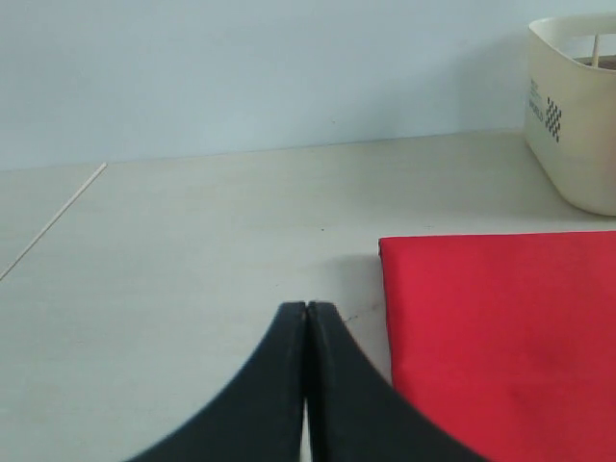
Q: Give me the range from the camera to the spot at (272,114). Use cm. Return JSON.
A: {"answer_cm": 66.5}
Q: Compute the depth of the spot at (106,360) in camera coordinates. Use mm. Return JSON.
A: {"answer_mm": 380}
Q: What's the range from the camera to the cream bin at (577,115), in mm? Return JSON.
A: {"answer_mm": 436}
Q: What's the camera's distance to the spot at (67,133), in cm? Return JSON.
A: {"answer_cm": 70.1}
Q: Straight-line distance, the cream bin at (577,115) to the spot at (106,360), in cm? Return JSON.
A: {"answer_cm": 45.8}
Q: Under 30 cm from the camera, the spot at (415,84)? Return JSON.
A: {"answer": false}
